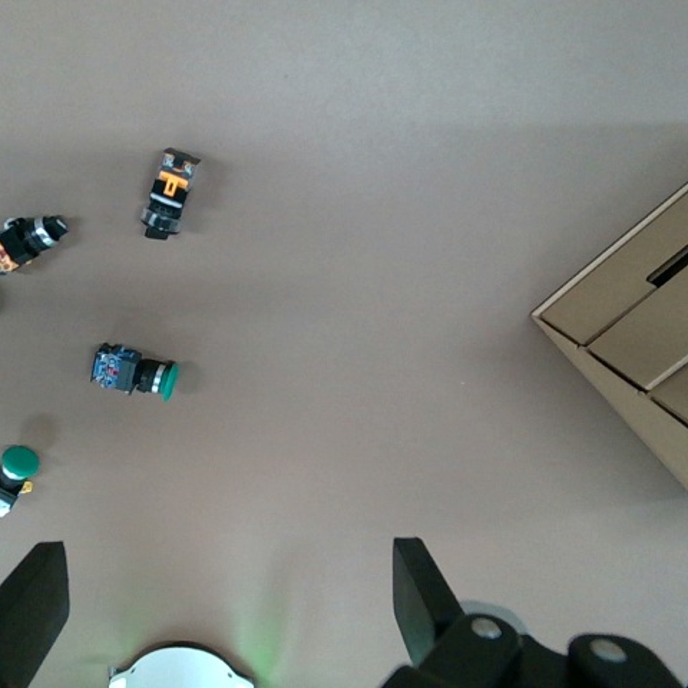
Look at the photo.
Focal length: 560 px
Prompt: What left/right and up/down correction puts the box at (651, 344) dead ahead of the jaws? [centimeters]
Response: right: 29.1 cm, then up: 3.3 cm

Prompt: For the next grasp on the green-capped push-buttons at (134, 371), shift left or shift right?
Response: left

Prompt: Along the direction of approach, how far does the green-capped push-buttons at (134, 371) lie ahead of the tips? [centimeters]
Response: around 36.9 cm

